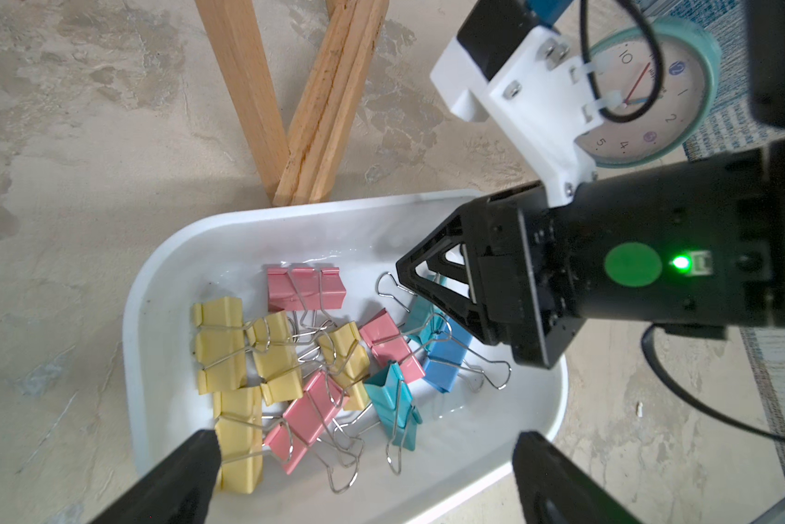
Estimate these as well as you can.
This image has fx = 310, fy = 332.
Prompt: To guard the binder clips at x=306, y=417 against a sideways collision with the blue clip at x=445, y=366, on which side of the binder clips at x=306, y=417 should a bumper go, left or right?
1: right
2: left
Response: 1

Prompt: Suppose the binder clips at x=306, y=417 stays put and the blue clip at x=445, y=366 is blown toward it. Would the blue clip at x=445, y=366 drift to the right in the photo?
1: no
2: yes
Response: 1

